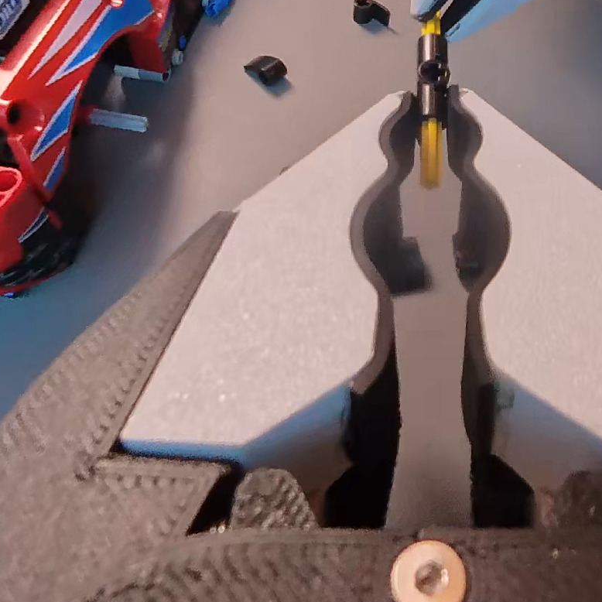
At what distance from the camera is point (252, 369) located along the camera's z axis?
0.257 ft

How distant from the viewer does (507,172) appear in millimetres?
98

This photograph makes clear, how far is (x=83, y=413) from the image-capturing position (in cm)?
7.8

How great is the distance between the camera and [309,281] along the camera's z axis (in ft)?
0.284

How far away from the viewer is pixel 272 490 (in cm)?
6.7
